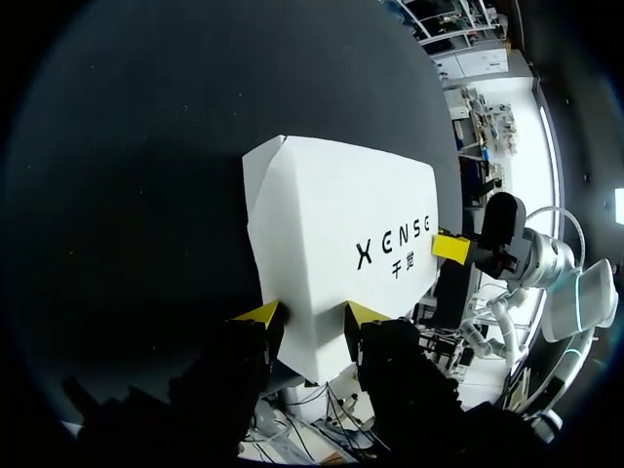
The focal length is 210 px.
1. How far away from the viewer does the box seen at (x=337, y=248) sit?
around 4.0 inches
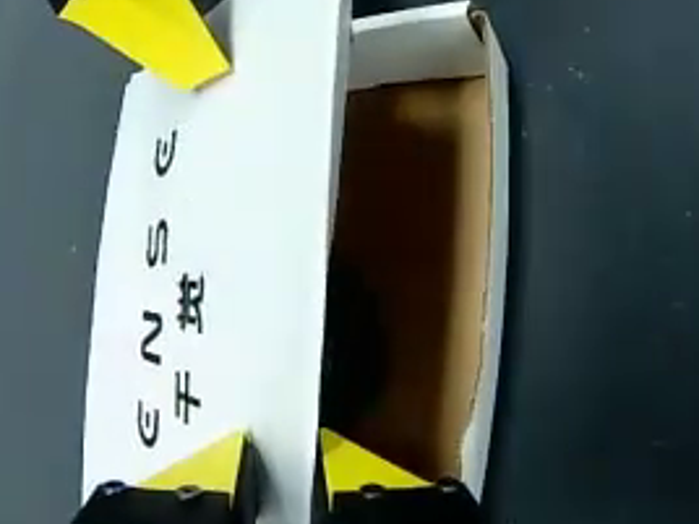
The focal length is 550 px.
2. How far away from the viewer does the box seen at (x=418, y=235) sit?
around 6.6 inches
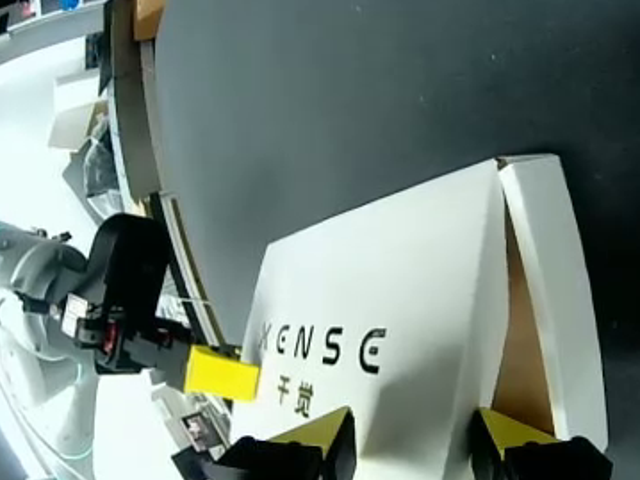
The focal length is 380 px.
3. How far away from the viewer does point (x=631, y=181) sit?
around 3.8 inches
